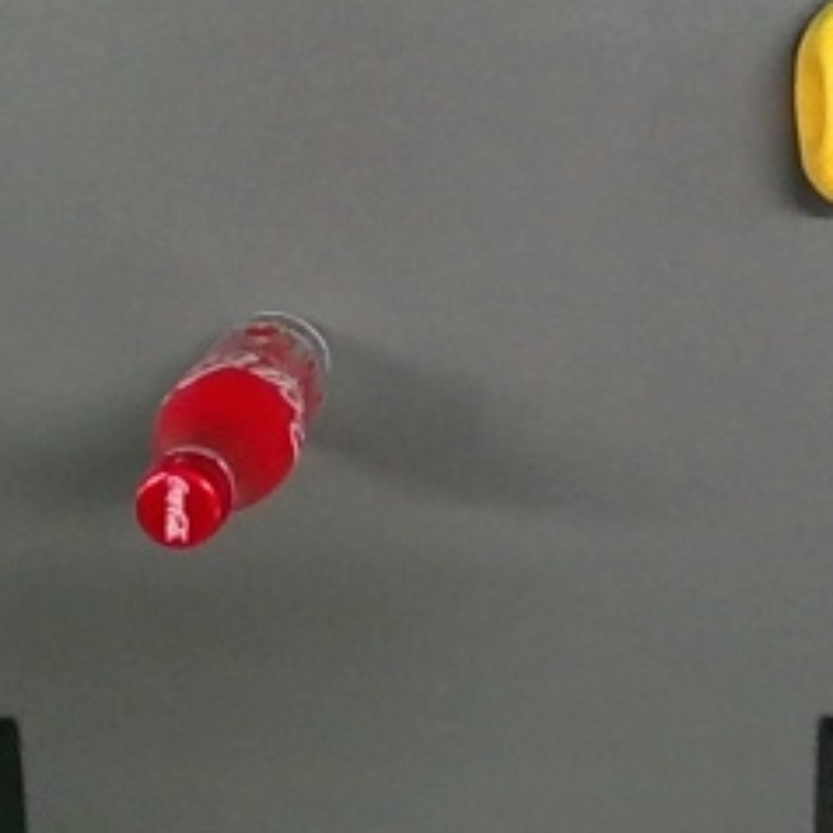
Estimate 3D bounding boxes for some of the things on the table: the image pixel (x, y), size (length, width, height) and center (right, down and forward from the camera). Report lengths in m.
red soda bottle: [232, 428]; [0.046, 0.038, 0.198]; [-0.061, -0.007, 0.504] m

